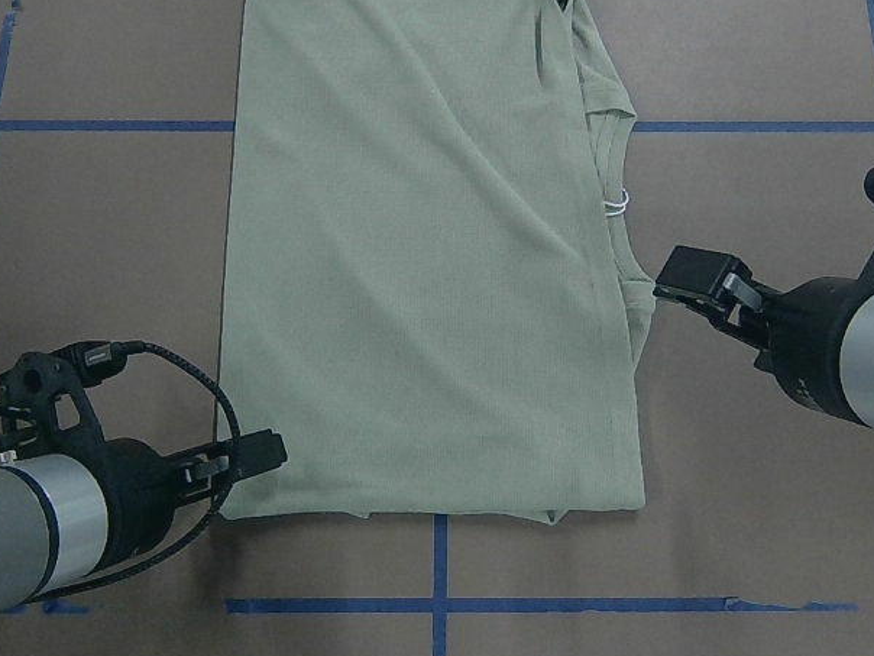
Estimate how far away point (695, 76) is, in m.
0.922
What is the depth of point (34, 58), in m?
0.925
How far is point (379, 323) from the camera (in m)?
0.816
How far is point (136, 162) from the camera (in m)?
0.887
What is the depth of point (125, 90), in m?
0.906
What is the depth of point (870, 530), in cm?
78.3
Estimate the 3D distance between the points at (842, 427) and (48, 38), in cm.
77.2
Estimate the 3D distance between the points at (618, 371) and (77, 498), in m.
0.420
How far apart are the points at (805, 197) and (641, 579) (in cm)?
35.6
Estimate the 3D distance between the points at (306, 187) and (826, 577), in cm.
51.6
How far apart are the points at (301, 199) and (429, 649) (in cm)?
37.2
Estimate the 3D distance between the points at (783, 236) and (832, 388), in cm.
36.8
